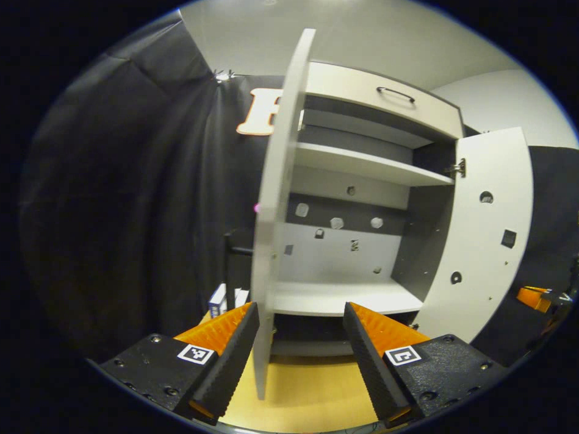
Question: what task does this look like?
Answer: Opening or closing a cabinet door

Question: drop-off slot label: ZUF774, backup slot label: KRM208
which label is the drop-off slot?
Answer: The drop-off slot label is ZUF774.

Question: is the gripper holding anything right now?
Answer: No, nothing is held between the fingers, though the left one is right by the edge of a white door.

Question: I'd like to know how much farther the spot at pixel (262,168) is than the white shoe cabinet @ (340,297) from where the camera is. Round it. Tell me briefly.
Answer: by 22 cm

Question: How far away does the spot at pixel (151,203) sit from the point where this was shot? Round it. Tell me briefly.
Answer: 51 cm from the camera.

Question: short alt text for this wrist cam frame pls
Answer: Gripper facing an open white cabinet

